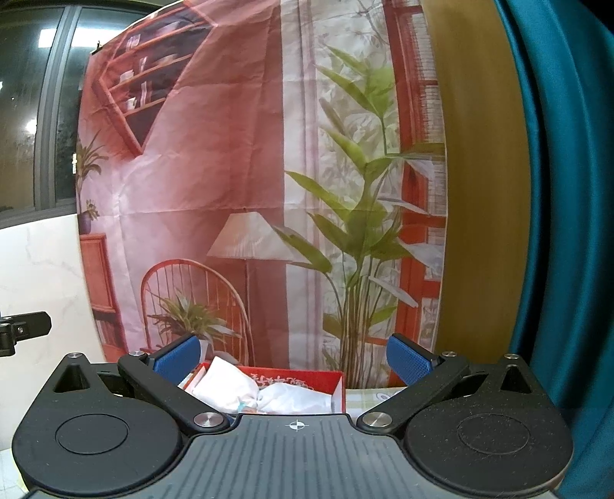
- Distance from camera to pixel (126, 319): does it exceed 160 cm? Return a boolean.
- False
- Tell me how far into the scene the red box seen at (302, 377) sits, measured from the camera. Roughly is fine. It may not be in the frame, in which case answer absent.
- About 57 cm.
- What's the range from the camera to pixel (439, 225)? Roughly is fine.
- About 62 cm.
